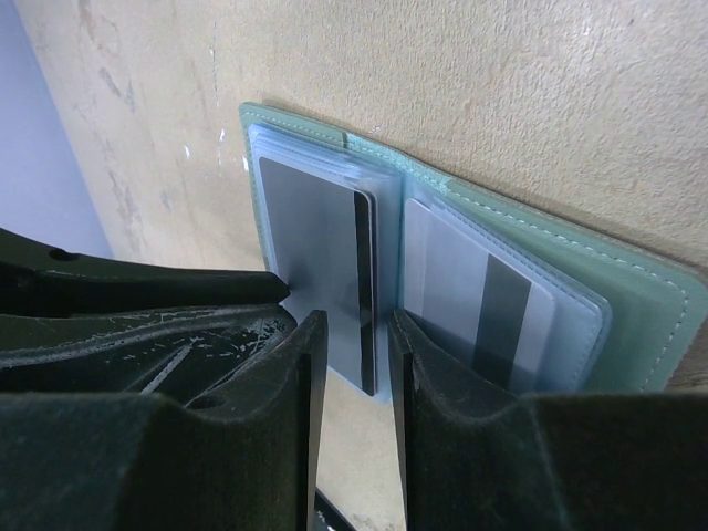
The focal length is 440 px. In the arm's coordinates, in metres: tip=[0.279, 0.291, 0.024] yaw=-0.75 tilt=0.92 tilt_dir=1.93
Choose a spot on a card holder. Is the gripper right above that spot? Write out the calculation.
Card holder: at (639, 304)
Where the gripper would land: (358, 317)
Error right in the picture ≈ 0.075 m
Error up in the picture ≈ 0.040 m
Picture right, in the arm's axes = (cos(yaw), sin(yaw)) = (cos(-0.75), sin(-0.75)) = (0.732, -0.682)
Picture up, in the arm's axes = (-sin(yaw), cos(yaw)) = (0.682, 0.732)
Move = error right × picture right + error up × picture up = 0.075 × (0.732, -0.682) + 0.040 × (0.682, 0.732) = (0.082, -0.022) m
Goal = tip + move = (0.279, 0.291) + (0.082, -0.022) = (0.361, 0.269) m
Distance to move = √(0.082² + (-0.022)²) = 0.085 m
Lined up (within 0.02 m)? 0.085 ≥ 0.02, so no
